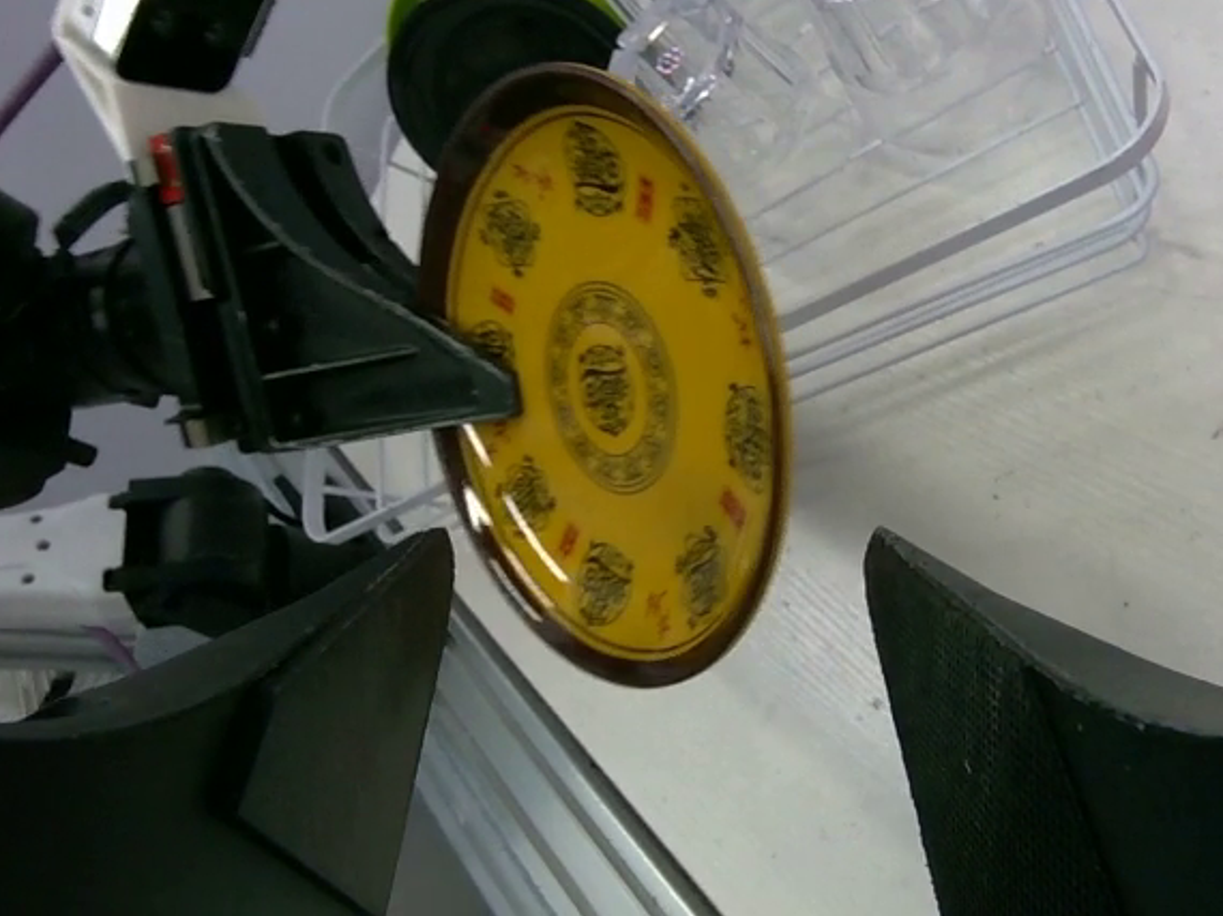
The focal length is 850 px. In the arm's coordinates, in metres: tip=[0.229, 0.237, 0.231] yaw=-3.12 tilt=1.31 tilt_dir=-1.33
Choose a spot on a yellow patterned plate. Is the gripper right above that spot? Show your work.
Yellow patterned plate: at (588, 254)
Spot straight below the gripper: (753, 549)
Error right in the image ≈ -0.038 m
Error up in the image ≈ 0.078 m
Image right, in the arm's axes = (cos(yaw), sin(yaw)) = (cos(-3.12), sin(-3.12)) = (-1.000, -0.022)
Image up, in the arm's axes = (-sin(yaw), cos(yaw)) = (0.022, -1.000)
Move = error right · image right + error up · image up = -0.038 · (-1.000, -0.022) + 0.078 · (0.022, -1.000) = (0.040, -0.077) m
New position = tip + move = (0.229, 0.237) + (0.040, -0.077) = (0.269, 0.160) m
Length of the move = √(0.040² + (-0.077)²) = 0.087 m
Lined up (within 0.02 m)? 0.087 ≥ 0.02, so no
